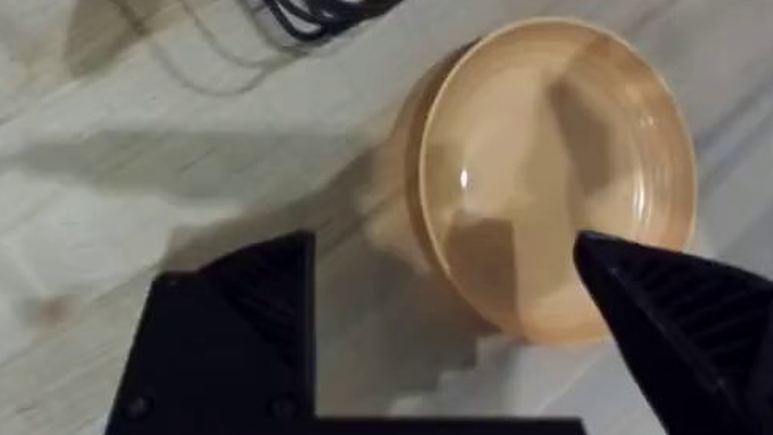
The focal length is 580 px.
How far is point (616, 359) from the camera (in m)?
0.34
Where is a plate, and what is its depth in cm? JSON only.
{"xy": [559, 172], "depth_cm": 33.5}
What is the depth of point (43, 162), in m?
0.27
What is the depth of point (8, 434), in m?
0.25
